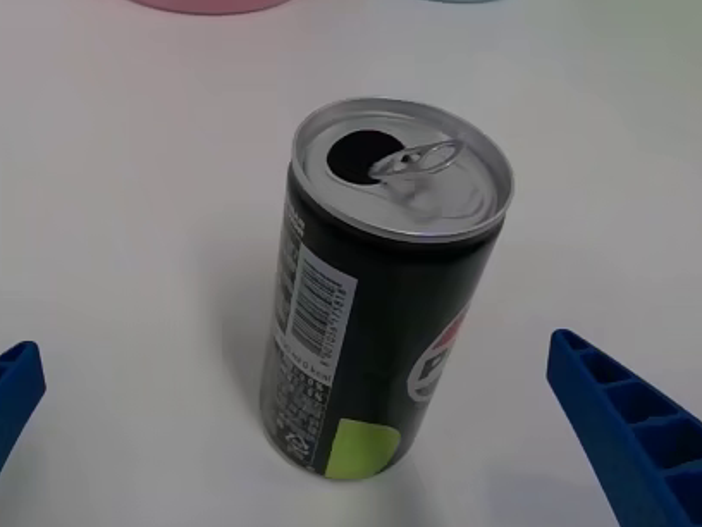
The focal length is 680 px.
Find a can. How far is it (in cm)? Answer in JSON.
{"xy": [386, 236], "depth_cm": 14.0}
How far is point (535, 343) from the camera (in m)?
0.244
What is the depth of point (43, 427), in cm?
20.2
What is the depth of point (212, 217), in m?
0.278
